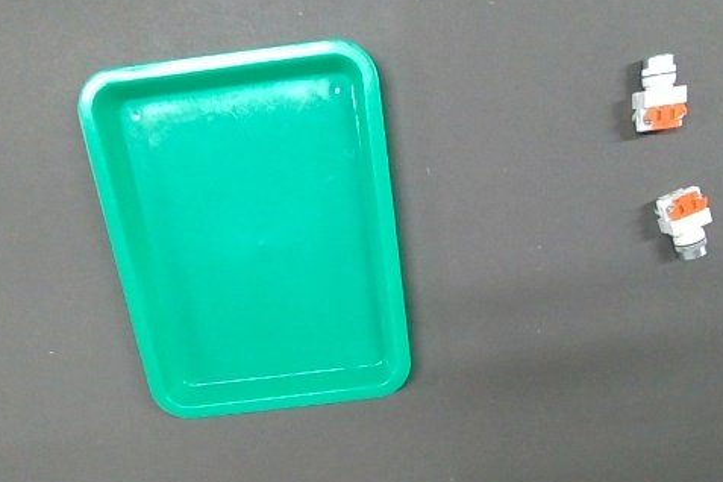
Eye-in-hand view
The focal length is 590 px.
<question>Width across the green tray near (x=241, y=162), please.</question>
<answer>approx. 262mm</answer>
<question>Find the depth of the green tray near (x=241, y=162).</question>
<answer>approx. 549mm</answer>
